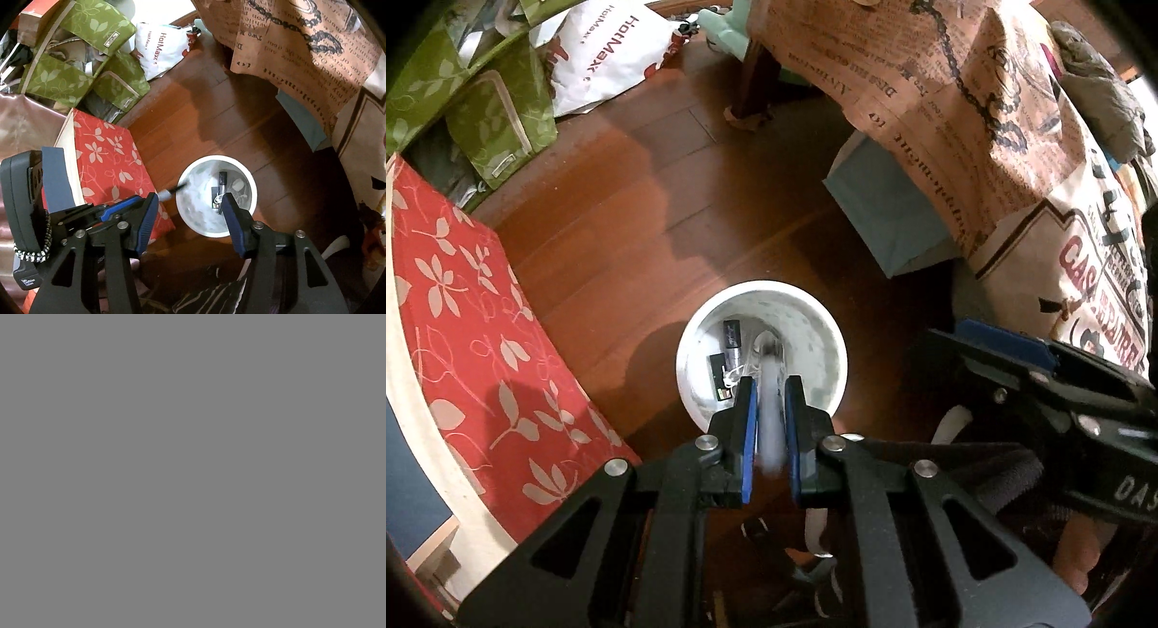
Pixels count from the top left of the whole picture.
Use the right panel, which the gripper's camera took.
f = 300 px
What's the z-distance of the spot at pixel 681,283 from the camera?
0.47 meters
Depth to the small dark card located at 717,369, please.
0.45 meters
How far apart, point to point, are the blue-grey bag located at 887,212 and the brown wood floor located at 656,228?
0.41 meters
Which lies at the greater depth: the blue-grey bag located at 887,212 or the grey pen located at 771,421?
the blue-grey bag
I want to know how far the white bin located at 694,339 is from the camera.
0.30 meters
